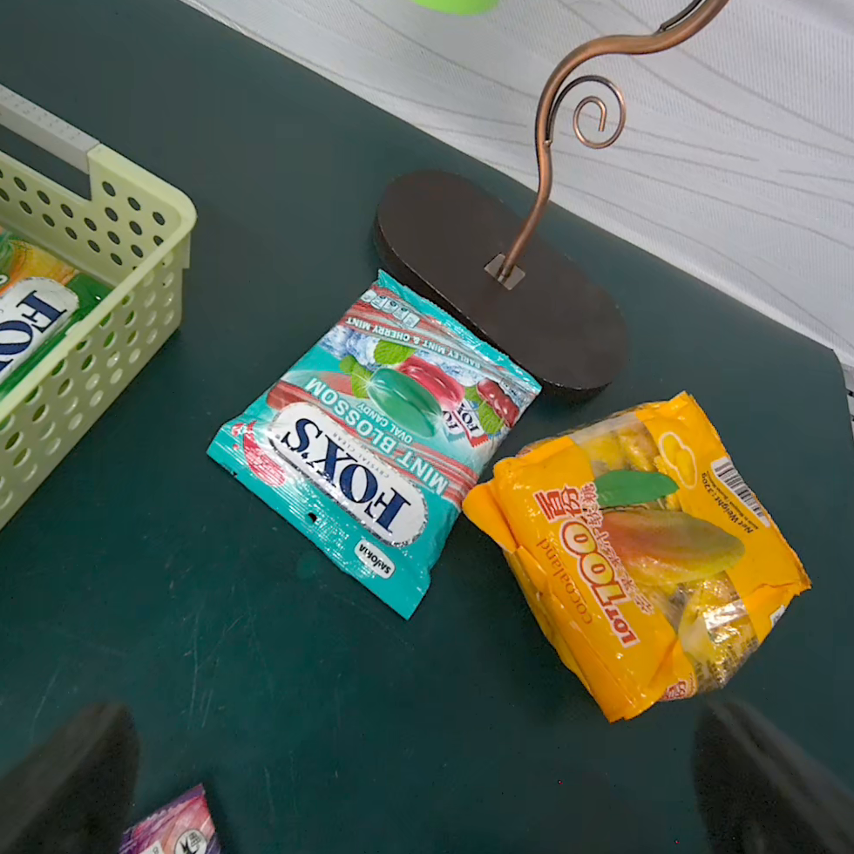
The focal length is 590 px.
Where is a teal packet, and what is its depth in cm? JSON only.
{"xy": [366, 443], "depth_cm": 34.2}
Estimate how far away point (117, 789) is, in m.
0.092
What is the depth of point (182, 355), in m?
0.358
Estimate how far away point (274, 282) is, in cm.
40.8
